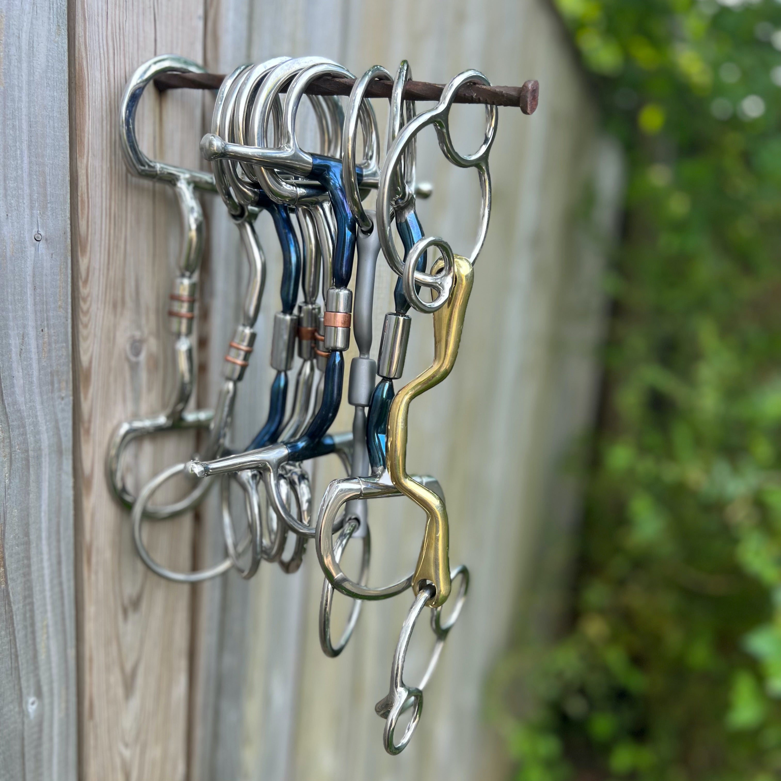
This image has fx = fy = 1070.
For this image, is the camera closer to the spot at pixel <208, 24> or not, when compared with the gold colored metal? Return a boolean. false
Report the depth value at the spot at pixel <208, 33>. [m] Just the number. 0.489
From the camera, how far is the spot at pixel <117, 190> in m? Just the number. 0.460
Kindly provide the distance between the gold colored metal at <398, 436> and the spot at pixel <208, 24>. [m] Just the number. 0.220
Depth to the spot at pixel <139, 471>, please. [m] Just the number. 0.502
